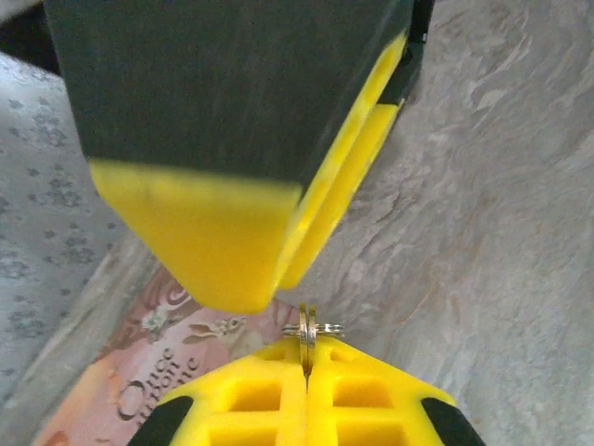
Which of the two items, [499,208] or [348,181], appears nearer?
[348,181]

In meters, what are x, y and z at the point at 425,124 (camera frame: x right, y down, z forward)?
(0.138, -0.111, 0.405)

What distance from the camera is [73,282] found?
0.533 meters

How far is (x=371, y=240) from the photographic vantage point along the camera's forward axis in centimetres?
35.0

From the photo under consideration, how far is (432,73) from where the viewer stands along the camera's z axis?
1.472 ft

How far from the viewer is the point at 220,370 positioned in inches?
2.90

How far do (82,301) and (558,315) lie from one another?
1.846 feet

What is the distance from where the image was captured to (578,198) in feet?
0.929

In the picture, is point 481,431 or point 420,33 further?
point 481,431

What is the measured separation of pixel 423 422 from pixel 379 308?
259 millimetres

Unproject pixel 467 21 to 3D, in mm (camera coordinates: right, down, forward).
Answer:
(219, -266, 476)

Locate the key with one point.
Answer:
[308,327]

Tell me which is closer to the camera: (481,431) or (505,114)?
(481,431)

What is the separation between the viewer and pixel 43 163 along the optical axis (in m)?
0.497

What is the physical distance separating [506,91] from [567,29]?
10.2 centimetres

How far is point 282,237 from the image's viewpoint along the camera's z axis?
0.056 metres

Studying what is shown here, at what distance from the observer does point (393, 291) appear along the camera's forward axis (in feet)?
1.019

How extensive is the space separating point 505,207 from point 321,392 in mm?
298
